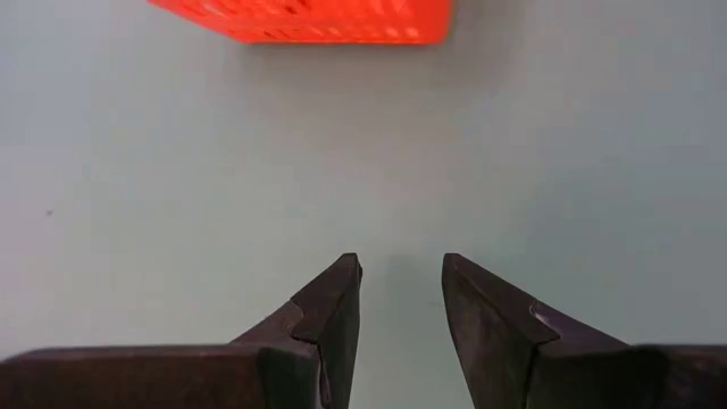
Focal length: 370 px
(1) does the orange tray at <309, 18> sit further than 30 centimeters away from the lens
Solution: no
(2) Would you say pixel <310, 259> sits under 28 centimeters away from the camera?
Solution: yes
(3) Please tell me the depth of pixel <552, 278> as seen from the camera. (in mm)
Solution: approximately 122 millimeters
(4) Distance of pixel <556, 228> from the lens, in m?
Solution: approximately 0.123 meters
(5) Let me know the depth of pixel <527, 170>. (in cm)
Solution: approximately 12.6 centimeters
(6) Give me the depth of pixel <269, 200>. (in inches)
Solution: approximately 5.9 inches
